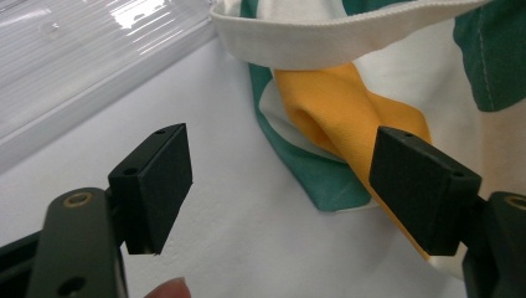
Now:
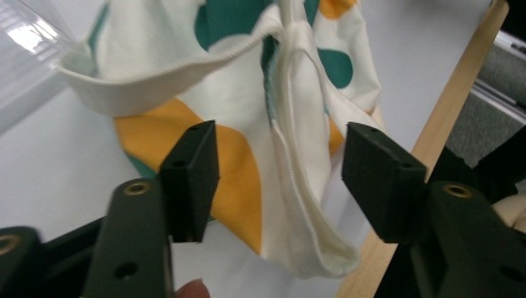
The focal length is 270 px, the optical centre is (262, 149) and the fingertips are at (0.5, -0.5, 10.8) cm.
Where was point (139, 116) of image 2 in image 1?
[317, 71]
